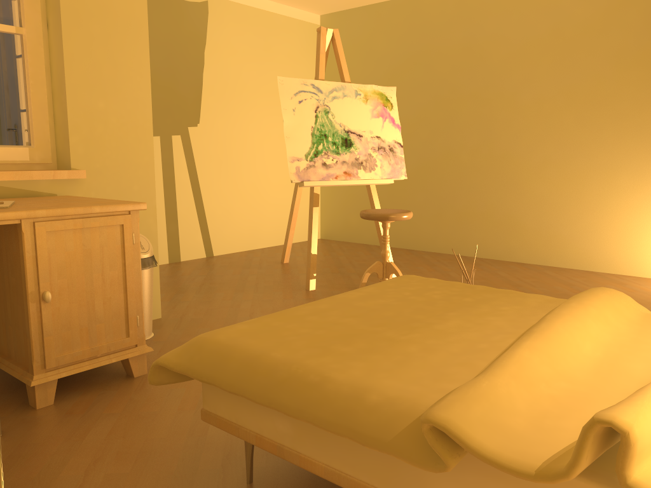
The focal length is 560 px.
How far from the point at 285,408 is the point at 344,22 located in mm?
5283

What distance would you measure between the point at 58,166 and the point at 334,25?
12.7 feet

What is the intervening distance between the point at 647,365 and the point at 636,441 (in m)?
0.56

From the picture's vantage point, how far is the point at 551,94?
15.0 ft

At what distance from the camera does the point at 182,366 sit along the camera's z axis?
1.47m

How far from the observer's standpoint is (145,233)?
307 cm

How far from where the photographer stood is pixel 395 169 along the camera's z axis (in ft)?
14.0

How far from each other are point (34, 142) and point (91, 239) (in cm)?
91

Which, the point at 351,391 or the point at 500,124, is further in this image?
the point at 500,124

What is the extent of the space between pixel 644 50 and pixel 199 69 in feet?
11.5

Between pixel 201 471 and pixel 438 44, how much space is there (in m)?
4.53

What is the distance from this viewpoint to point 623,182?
14.1 feet

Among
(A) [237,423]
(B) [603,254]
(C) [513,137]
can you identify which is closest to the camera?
(A) [237,423]

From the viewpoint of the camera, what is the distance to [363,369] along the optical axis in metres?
1.27

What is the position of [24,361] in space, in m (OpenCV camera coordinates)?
(-1.12, 0.44, 2.10)

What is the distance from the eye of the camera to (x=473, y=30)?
4.92m

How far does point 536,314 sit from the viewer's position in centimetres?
171

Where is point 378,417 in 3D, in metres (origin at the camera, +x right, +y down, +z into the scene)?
(0.10, 0.34, 1.10)

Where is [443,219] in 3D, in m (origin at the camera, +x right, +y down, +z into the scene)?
(1.11, -0.23, 5.32)

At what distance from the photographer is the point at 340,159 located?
4.00 metres

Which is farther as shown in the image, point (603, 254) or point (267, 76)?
point (267, 76)

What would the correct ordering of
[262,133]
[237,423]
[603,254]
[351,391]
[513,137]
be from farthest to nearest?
[262,133], [513,137], [603,254], [237,423], [351,391]
